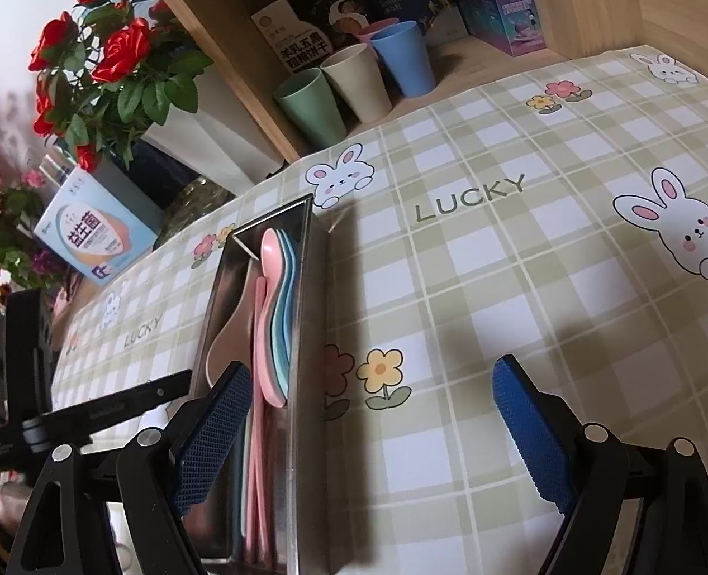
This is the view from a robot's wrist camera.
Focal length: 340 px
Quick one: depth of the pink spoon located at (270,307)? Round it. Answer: The pink spoon located at (270,307) sits about 25 centimetres away.
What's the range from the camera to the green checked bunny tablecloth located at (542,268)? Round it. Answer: Estimated at 19 centimetres.
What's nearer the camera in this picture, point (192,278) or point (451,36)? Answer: It's point (192,278).
